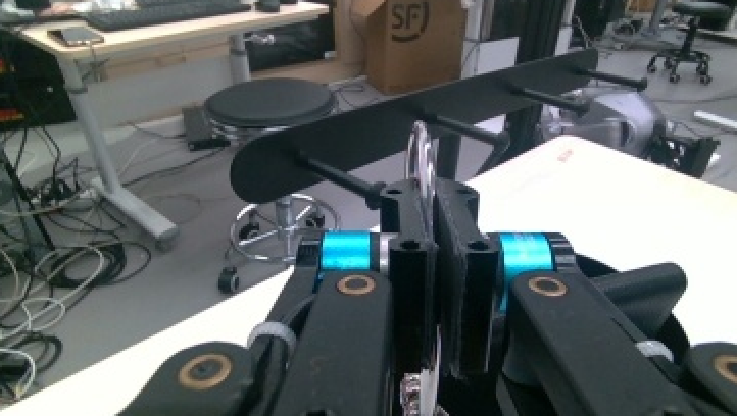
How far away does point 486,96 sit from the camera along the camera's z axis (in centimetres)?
21.4

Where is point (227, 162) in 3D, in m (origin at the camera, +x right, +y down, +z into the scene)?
(-0.599, -0.195, 1.919)

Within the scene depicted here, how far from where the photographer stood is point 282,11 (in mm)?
1403

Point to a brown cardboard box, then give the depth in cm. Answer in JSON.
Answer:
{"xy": [423, 23], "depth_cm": 243.2}

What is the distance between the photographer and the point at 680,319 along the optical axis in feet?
1.094

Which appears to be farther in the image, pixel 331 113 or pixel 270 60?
pixel 270 60

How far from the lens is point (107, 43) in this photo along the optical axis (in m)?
1.042

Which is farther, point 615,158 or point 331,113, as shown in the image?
point 331,113

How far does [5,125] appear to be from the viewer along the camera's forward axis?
213.9 centimetres

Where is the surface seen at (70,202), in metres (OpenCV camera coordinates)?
(-1.072, -0.018, 1.631)

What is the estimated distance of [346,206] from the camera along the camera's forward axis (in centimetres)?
158.6

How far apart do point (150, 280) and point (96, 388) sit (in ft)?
3.642

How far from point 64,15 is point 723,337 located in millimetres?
1537

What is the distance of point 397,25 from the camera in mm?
2394

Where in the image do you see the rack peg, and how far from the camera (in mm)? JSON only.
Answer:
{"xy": [335, 174], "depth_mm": 144}

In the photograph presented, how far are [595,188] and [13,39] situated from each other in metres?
2.472

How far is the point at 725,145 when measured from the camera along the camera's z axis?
2074mm

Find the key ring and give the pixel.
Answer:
[421,162]

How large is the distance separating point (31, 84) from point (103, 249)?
4.065 ft

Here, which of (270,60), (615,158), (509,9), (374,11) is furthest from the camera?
(270,60)
